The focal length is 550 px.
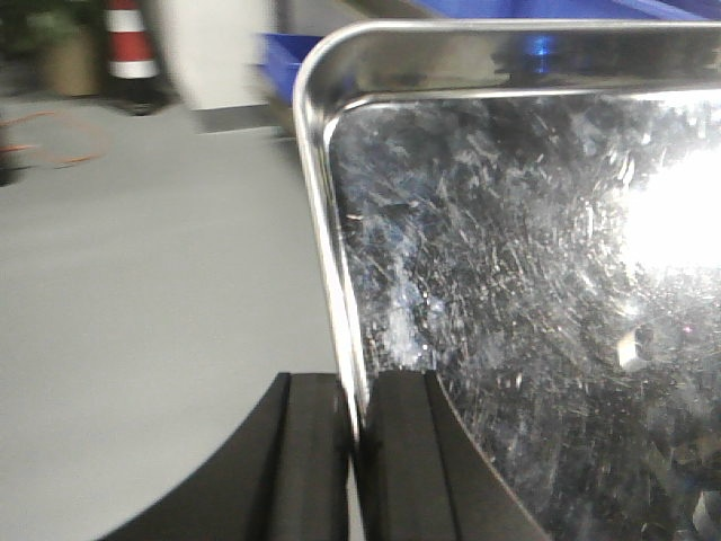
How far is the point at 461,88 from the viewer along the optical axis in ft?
0.64

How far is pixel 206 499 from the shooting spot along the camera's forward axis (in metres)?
0.08

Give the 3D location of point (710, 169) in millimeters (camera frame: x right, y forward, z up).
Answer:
(138, 212, 28)

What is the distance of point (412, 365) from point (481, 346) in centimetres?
2.0

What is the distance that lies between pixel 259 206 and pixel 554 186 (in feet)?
6.65

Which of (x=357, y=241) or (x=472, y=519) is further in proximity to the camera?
(x=357, y=241)

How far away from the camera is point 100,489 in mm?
1012

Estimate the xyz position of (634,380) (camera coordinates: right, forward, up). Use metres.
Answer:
(0.084, 0.162, -0.039)

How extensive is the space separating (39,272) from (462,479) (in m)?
1.98

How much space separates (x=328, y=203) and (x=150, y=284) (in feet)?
5.47

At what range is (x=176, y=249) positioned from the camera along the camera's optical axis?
1.84 m

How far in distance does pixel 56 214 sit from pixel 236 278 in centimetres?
67.3

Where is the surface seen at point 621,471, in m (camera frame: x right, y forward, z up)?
(0.074, 0.150, -0.061)

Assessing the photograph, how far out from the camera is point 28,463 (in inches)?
40.60

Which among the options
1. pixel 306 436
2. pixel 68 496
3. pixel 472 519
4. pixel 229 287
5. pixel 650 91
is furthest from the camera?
pixel 229 287

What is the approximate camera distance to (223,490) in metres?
0.08

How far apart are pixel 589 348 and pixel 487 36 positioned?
0.11 metres

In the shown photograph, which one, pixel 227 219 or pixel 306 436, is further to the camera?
pixel 227 219

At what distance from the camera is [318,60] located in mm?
176

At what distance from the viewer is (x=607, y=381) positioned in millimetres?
161

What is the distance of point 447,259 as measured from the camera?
0.529ft

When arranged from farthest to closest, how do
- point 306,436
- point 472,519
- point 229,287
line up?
1. point 229,287
2. point 306,436
3. point 472,519

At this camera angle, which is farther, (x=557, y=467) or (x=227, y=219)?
(x=227, y=219)
